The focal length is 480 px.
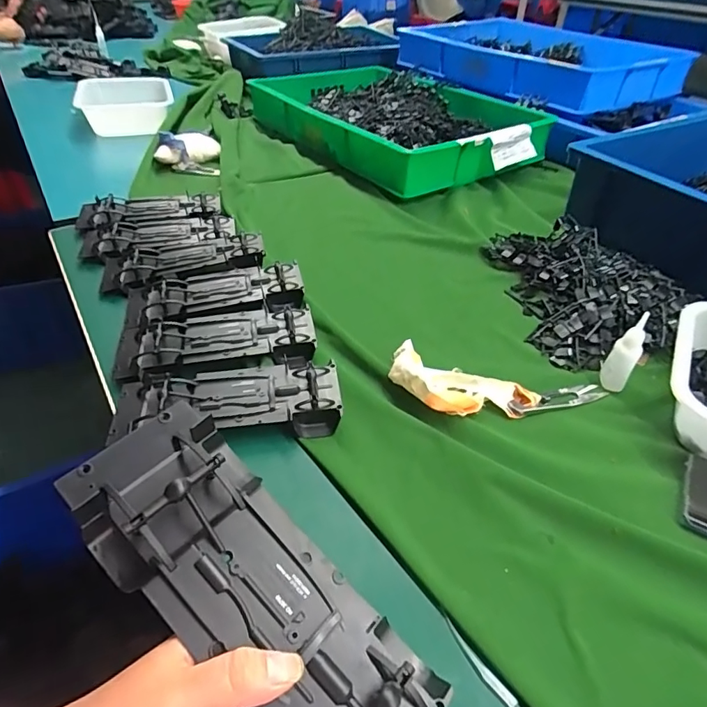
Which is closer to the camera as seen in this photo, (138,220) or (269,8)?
(138,220)

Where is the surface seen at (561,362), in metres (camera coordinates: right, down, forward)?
(0.213, 0.010, 0.496)

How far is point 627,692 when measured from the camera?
0.929ft

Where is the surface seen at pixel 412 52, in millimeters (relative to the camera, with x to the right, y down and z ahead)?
(133, -679, 1093)

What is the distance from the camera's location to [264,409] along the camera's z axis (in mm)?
418

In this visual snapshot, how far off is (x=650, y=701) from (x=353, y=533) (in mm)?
201

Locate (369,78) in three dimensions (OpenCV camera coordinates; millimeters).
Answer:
(36, -631, 1112)

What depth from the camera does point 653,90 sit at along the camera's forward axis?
0.904 meters

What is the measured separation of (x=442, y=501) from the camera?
37.6 centimetres

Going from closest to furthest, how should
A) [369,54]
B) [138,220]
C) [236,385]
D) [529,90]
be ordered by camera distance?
1. [236,385]
2. [138,220]
3. [529,90]
4. [369,54]

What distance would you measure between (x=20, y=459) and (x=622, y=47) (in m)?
1.788

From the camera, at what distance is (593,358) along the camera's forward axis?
1.627 ft

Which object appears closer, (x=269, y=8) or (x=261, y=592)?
(x=261, y=592)

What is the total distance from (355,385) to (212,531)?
245 millimetres

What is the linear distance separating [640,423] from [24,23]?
2049 millimetres

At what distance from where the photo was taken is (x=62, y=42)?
5.327 ft

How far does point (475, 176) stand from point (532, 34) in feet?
2.087

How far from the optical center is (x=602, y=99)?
841 millimetres

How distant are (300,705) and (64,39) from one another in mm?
2094

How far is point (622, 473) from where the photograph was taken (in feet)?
1.302

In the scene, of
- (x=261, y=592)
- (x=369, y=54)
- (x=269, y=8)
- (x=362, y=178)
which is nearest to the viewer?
(x=261, y=592)

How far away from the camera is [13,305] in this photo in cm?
140.7
